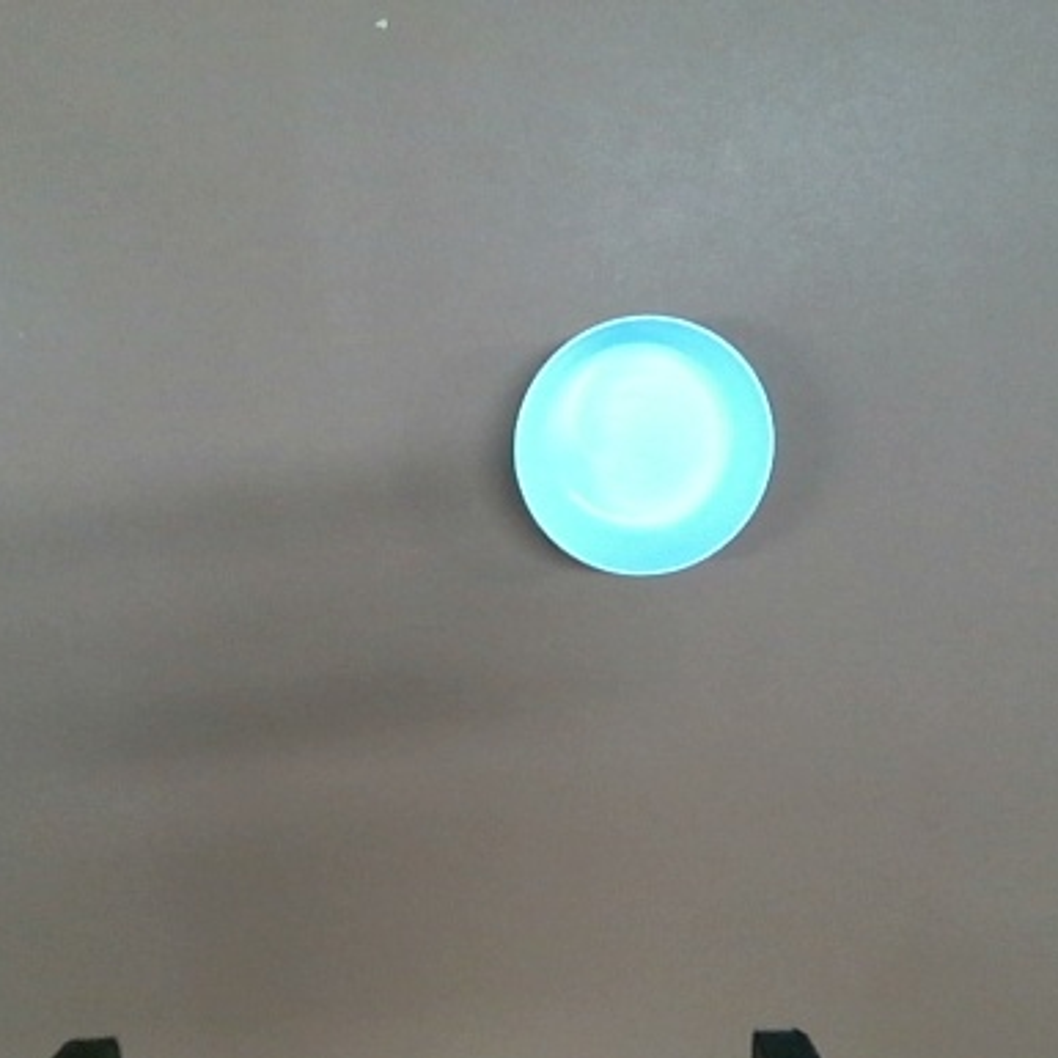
1. To pick up the blue bowl at column 647, row 413, how wide is it across?
roughly 4.9 inches
